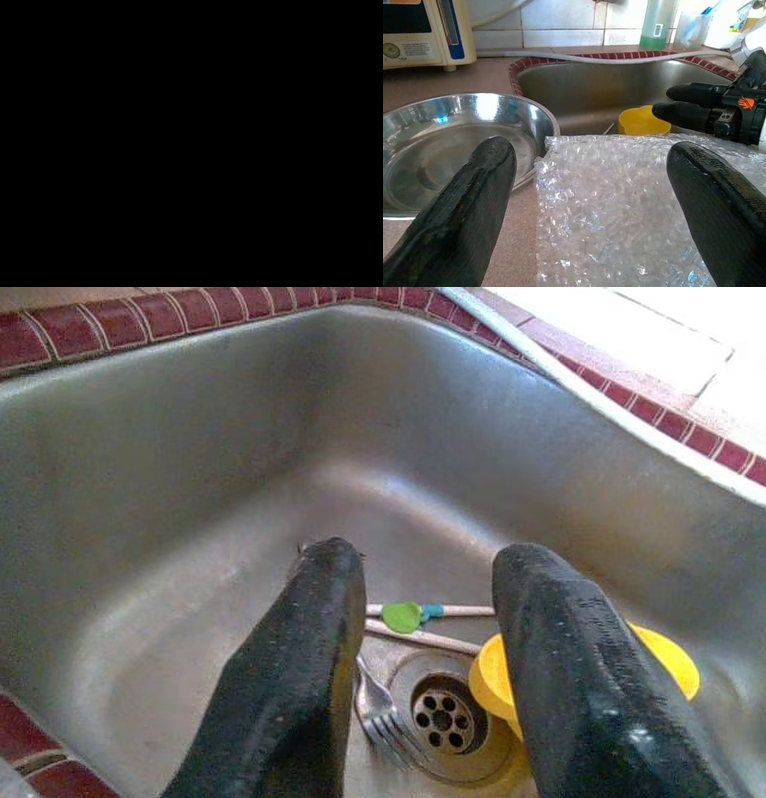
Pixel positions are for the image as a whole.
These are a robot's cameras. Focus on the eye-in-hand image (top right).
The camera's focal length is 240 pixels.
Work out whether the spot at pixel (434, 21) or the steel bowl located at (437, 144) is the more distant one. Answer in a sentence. The spot at pixel (434, 21) is further away.
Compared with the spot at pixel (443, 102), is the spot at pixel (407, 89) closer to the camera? no
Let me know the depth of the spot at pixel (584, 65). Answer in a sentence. It's roughly 0.486m from the lens.
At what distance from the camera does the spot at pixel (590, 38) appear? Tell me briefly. Roughly 0.558m.
